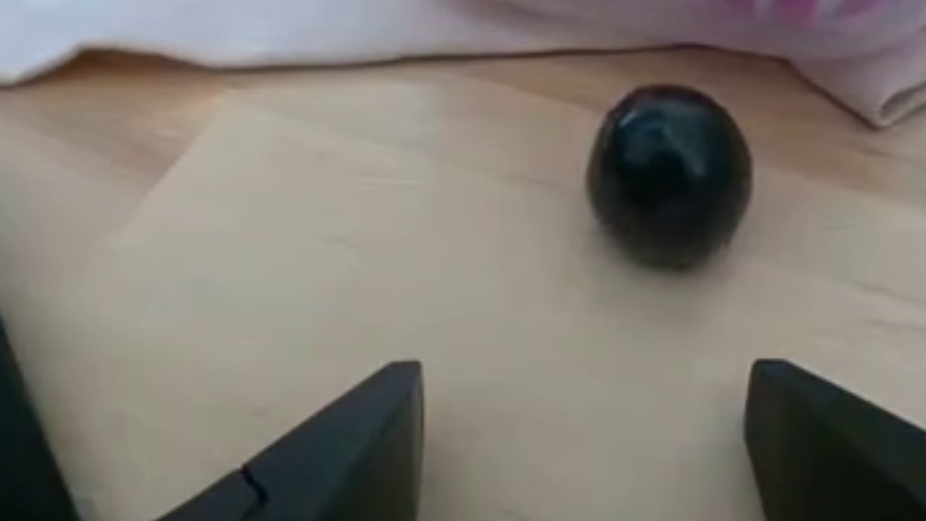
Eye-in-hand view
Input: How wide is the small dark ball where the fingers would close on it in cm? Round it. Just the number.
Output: 2
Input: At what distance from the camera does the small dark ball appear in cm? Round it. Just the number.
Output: 11
